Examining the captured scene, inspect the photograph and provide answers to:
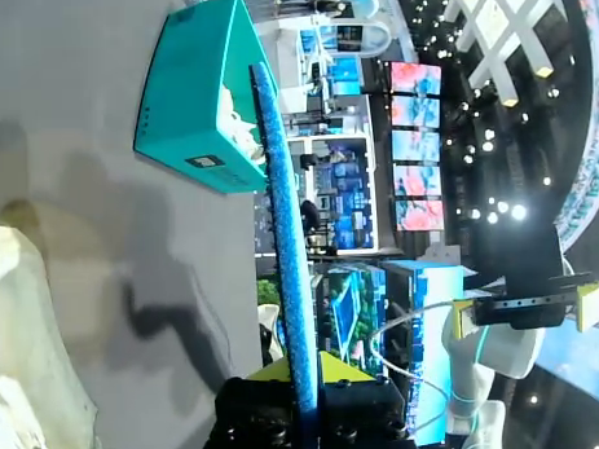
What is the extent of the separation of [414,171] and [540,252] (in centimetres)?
661.4

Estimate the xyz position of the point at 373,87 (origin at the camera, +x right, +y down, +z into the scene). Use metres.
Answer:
(1.801, -3.586, 6.262)

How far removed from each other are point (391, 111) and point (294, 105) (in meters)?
2.69

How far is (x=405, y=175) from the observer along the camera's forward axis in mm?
6181

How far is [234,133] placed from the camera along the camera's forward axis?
477 millimetres

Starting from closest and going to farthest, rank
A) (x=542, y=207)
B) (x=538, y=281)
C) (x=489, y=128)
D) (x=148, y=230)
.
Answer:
(x=538, y=281) < (x=148, y=230) < (x=542, y=207) < (x=489, y=128)

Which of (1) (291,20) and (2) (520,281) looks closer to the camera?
(2) (520,281)

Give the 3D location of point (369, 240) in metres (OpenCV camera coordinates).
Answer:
(1.634, 0.352, 6.285)

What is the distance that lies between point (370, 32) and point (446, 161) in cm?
353.2

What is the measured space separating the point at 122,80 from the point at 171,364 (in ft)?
1.45

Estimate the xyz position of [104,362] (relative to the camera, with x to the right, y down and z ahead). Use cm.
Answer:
(-24.1, 15.5, 23.6)

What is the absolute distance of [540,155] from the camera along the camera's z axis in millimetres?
3185

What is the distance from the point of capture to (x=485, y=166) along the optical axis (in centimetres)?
474.0

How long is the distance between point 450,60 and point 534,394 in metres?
7.45

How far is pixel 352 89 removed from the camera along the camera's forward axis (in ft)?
20.29

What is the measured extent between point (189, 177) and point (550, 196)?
4925 mm

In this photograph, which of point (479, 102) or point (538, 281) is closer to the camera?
point (538, 281)

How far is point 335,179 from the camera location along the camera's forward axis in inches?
253.60

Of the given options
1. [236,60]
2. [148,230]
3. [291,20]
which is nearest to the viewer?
[148,230]

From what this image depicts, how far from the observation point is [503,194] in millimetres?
4206

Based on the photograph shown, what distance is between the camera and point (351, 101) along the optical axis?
20.930 ft

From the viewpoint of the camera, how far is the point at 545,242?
7.10 inches

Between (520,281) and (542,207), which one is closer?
(520,281)
